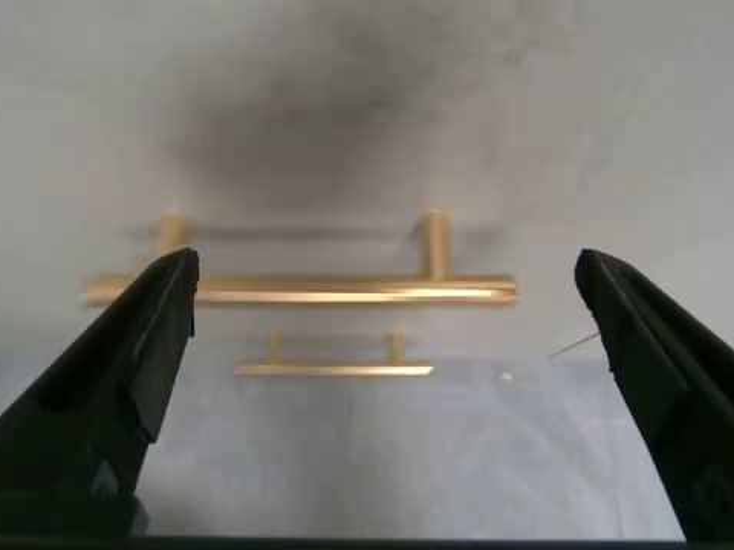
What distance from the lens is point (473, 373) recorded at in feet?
1.954

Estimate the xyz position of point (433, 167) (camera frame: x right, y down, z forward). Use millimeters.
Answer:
(23, -37, 174)

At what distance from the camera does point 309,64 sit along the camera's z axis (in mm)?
127

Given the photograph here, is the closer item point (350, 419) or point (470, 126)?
point (470, 126)

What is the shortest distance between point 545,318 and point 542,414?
0.254 m

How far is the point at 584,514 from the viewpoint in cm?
54.2

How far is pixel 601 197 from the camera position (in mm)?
196

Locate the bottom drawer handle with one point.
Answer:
(332, 367)

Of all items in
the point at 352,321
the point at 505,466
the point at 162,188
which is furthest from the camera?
the point at 505,466

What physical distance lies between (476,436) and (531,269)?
355 millimetres

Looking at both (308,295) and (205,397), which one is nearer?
(308,295)

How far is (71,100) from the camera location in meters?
0.137

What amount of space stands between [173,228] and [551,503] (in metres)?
0.514

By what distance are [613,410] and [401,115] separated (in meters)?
0.552

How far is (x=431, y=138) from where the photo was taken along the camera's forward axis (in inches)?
6.22

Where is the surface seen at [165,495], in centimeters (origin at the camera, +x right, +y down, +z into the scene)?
(-22.7, 25.0, 55.6)

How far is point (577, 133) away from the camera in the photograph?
6.15 inches

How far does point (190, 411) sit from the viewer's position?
58.4 centimetres
